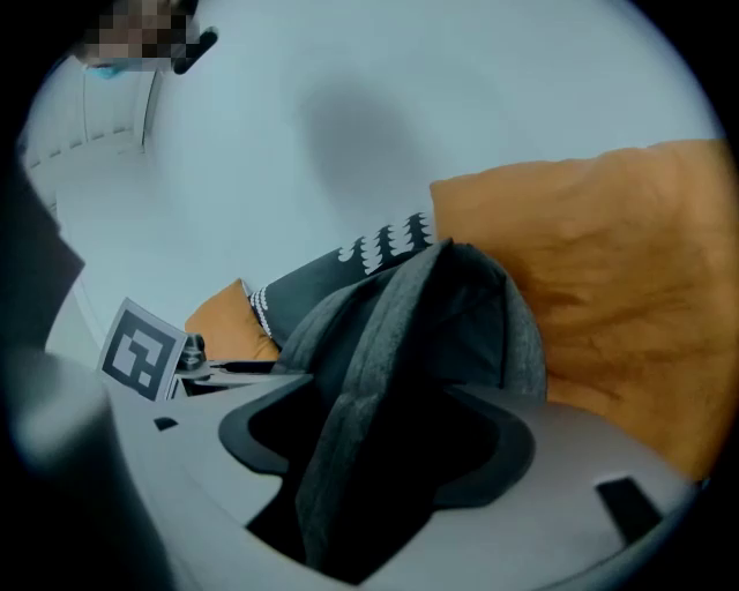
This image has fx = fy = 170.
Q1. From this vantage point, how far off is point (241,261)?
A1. 64.0 cm

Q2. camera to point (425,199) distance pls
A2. 30.1 cm

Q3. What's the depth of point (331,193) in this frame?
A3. 36.8 cm

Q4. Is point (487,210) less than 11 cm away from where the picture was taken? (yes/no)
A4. no

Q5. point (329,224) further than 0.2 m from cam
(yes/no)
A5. yes

